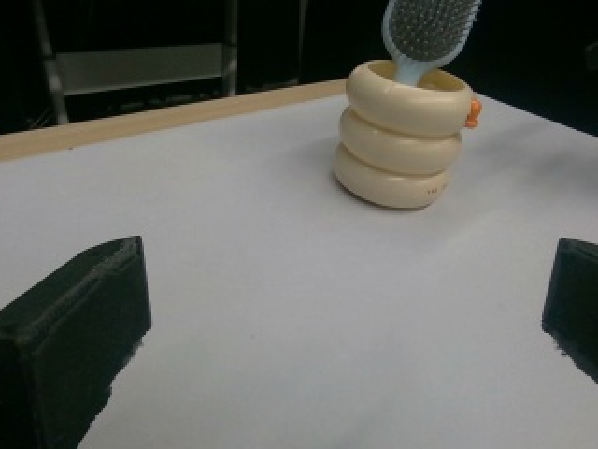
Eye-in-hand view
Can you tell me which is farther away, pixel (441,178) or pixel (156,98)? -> pixel (156,98)
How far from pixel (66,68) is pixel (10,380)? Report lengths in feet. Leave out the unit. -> 5.7
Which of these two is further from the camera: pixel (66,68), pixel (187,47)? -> pixel (187,47)
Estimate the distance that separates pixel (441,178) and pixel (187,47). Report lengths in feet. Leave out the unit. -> 5.6
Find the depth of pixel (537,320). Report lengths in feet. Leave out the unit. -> 0.8
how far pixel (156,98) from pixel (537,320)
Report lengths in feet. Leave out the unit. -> 7.1
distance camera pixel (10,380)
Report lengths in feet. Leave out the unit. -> 0.2
